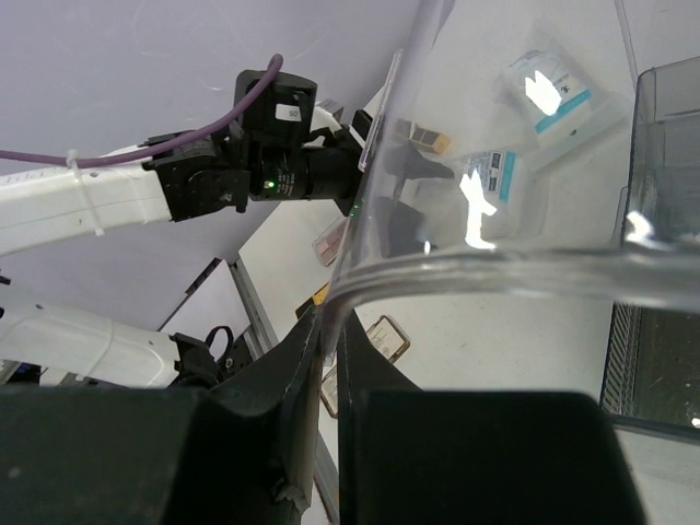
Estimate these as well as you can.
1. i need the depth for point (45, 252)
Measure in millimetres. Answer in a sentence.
The distance between the camera and point (45, 252) comes out to 684 millimeters.
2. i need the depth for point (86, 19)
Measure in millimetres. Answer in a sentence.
The distance between the camera and point (86, 19) comes out to 536 millimeters.
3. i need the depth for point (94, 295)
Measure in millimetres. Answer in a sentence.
The distance between the camera and point (94, 295) comes out to 767 millimeters.
